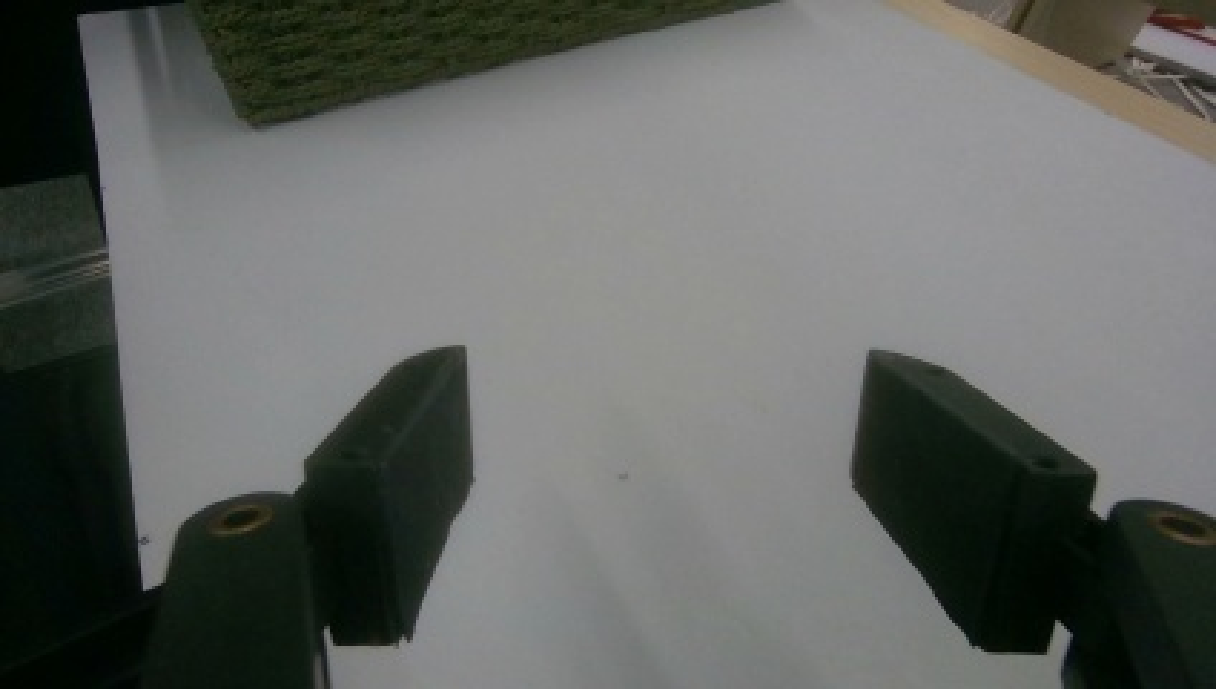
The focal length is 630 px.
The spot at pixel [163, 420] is 0 cm above the tabletop.
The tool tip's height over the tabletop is 9 cm.
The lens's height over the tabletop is 19 cm.
